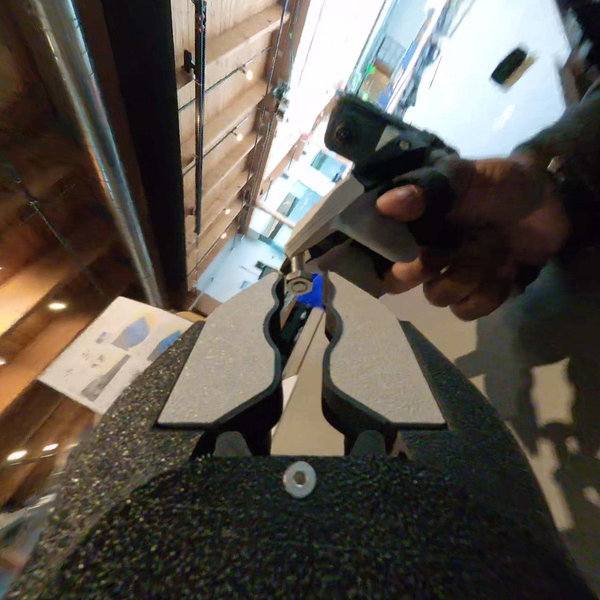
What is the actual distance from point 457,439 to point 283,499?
0.042 m

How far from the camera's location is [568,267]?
179 mm

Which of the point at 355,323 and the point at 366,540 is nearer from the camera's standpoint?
the point at 366,540

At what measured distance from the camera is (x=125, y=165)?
2915 millimetres

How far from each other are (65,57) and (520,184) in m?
2.472

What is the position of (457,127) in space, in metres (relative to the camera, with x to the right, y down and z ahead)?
(0.360, -0.392, 0.601)

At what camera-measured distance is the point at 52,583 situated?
0.132ft

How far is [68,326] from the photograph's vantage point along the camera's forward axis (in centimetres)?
397.7

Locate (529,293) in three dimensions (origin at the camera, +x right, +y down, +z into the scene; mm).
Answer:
(171, -5, 196)

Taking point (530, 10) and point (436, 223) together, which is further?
point (530, 10)

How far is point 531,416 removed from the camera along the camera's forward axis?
6.02 inches

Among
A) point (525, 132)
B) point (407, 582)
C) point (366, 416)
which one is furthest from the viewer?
point (525, 132)

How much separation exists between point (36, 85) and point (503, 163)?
11.448ft

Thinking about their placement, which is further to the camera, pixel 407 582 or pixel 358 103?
pixel 358 103

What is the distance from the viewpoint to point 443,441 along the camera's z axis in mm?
61

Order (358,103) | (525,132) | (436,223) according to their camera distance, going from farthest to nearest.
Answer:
(525,132) → (358,103) → (436,223)

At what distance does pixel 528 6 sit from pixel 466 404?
1.060 metres

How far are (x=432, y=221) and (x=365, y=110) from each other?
0.121m

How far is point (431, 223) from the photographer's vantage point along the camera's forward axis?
15.5 centimetres

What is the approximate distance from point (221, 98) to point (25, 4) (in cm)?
404.3

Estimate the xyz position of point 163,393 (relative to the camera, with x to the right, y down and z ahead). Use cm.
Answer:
(-3.6, 2.4, 7.0)

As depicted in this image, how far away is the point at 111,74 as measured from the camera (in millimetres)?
2145

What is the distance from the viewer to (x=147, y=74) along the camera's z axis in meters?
2.065
